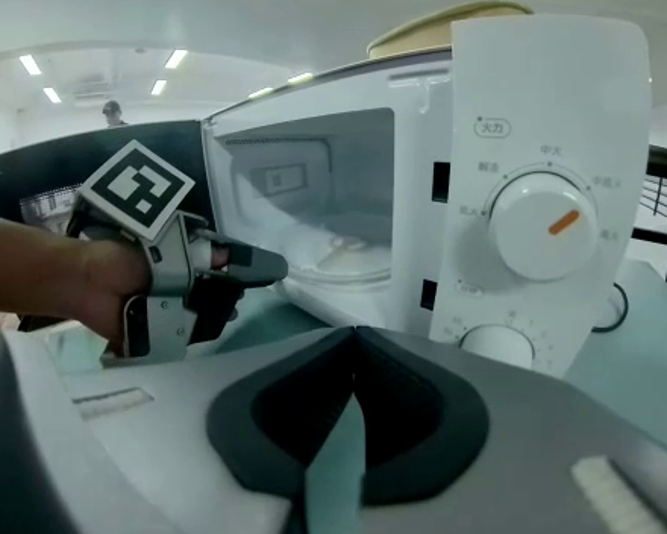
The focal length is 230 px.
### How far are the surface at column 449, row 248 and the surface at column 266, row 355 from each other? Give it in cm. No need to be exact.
10 centimetres

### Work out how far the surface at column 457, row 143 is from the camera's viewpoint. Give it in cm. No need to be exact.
8 centimetres

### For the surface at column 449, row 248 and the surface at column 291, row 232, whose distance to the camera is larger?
the surface at column 291, row 232

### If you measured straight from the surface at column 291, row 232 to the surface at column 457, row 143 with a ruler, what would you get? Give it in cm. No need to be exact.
38 centimetres

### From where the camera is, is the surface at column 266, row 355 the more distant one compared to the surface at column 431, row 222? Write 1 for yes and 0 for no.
0

